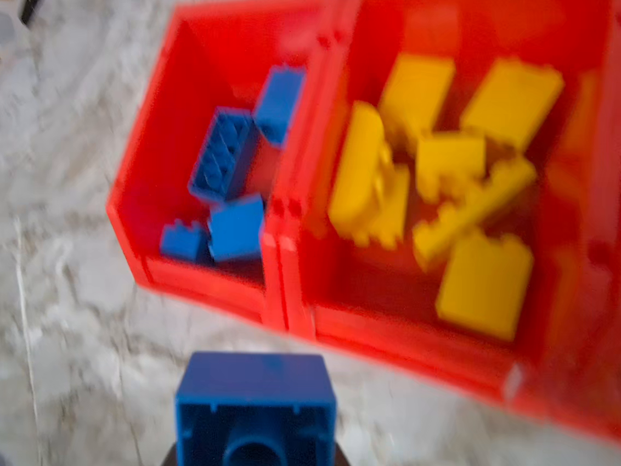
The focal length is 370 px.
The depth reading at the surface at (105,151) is 341mm.
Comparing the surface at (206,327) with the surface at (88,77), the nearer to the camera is the surface at (206,327).
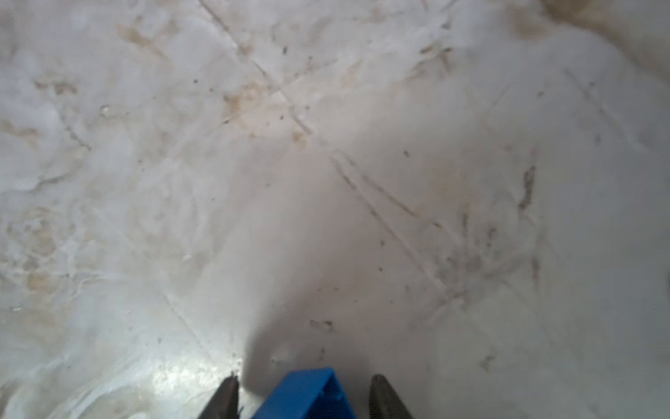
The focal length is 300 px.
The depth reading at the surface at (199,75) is 94mm.
